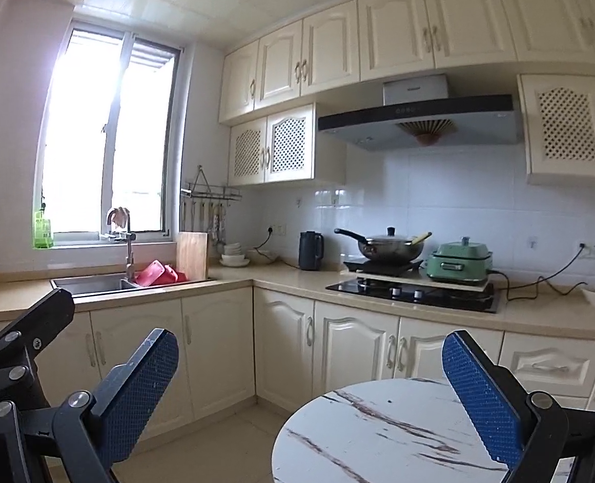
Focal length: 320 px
[request] Please report the distance between the lens and the surface at (190, 291).
[reply] approximately 140 centimeters
[request] Please report the distance between the lens and the surface at (133, 114).
[reply] approximately 178 centimeters
[request] Please report the distance between the lens and the surface at (59, 71).
[reply] approximately 132 centimeters
